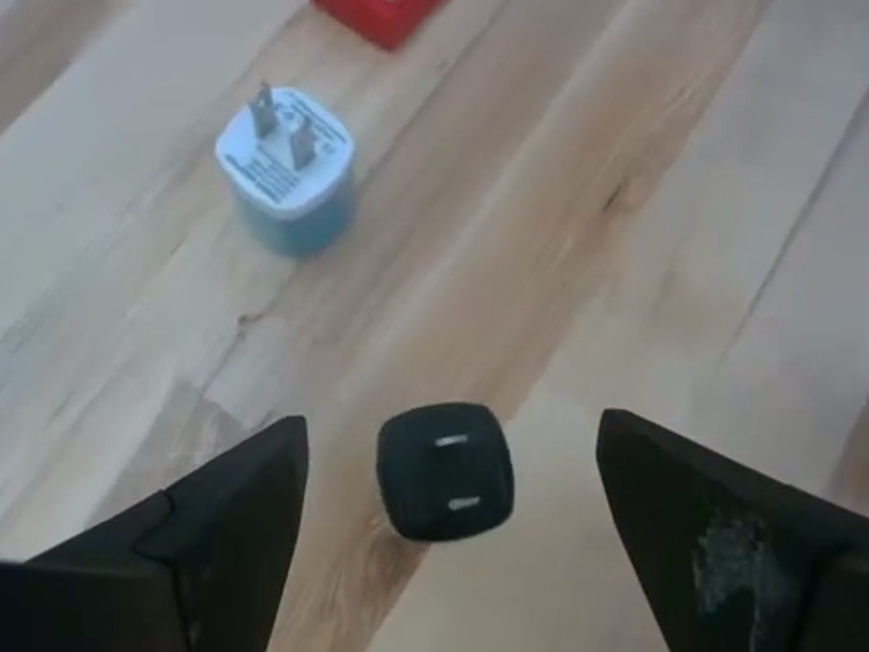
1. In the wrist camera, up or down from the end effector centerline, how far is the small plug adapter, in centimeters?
Down by 1.6 centimetres
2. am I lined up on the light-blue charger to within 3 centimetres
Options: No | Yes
No
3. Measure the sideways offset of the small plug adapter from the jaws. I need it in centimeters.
Left by 0.2 centimetres
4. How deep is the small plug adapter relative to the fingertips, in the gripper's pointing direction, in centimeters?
1.2 centimetres
